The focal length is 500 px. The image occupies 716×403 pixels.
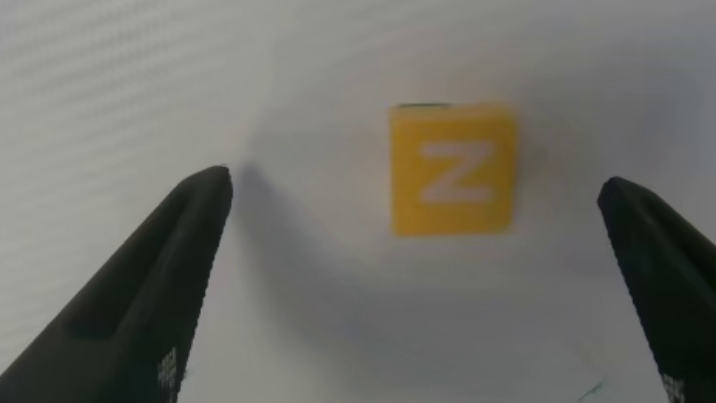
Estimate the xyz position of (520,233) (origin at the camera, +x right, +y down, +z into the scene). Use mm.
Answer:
(47, 9, 142)

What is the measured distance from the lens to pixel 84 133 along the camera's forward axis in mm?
132

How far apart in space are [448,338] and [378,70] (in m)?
0.085

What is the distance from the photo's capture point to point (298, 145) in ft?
0.435

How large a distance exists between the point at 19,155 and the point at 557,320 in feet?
0.525

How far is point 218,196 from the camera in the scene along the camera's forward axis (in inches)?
4.71

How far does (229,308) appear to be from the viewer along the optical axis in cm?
15.1

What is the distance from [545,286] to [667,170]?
47mm

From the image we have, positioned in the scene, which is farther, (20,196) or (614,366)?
(614,366)

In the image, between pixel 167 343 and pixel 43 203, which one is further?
pixel 43 203

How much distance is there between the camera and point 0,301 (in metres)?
0.151

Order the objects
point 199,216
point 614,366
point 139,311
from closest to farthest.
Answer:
1. point 139,311
2. point 199,216
3. point 614,366

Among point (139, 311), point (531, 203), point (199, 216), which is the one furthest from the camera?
point (531, 203)

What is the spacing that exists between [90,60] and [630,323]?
170 mm

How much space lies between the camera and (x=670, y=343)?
0.309ft

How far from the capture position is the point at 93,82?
127 mm

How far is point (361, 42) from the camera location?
0.123m

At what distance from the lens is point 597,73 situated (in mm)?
125

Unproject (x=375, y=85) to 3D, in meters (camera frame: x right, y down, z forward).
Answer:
(0.005, -0.029, 0.127)

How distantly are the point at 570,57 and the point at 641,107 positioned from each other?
2.4 cm

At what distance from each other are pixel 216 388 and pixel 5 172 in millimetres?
88

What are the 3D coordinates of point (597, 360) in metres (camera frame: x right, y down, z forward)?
(0.078, 0.052, 0.158)

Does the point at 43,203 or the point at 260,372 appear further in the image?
the point at 260,372
